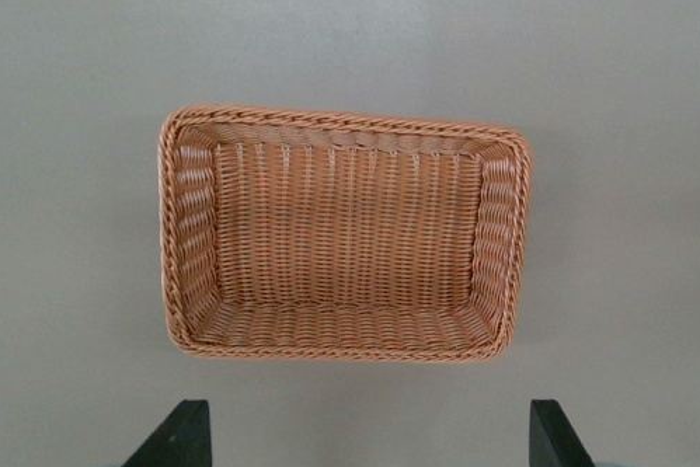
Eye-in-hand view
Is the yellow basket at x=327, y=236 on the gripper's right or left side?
Left.
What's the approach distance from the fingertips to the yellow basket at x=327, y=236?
Approx. 40.8 cm.
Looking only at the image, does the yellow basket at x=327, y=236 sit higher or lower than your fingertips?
Higher.
